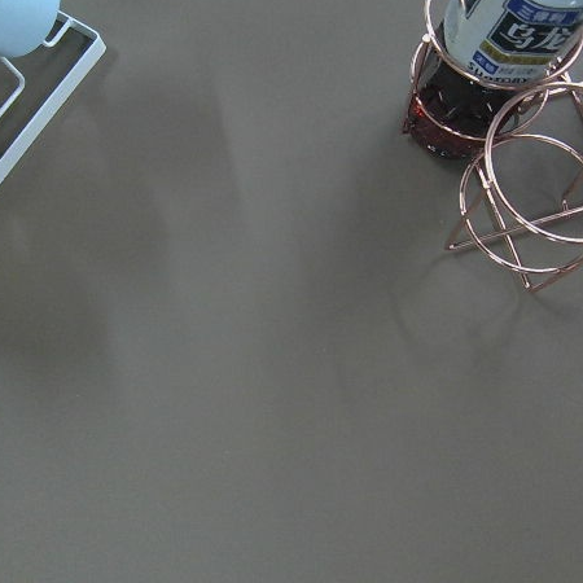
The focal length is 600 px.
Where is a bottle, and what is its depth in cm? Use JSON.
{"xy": [514, 13], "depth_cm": 26.3}
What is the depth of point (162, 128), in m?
0.426
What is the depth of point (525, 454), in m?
0.377
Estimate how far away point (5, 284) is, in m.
0.398
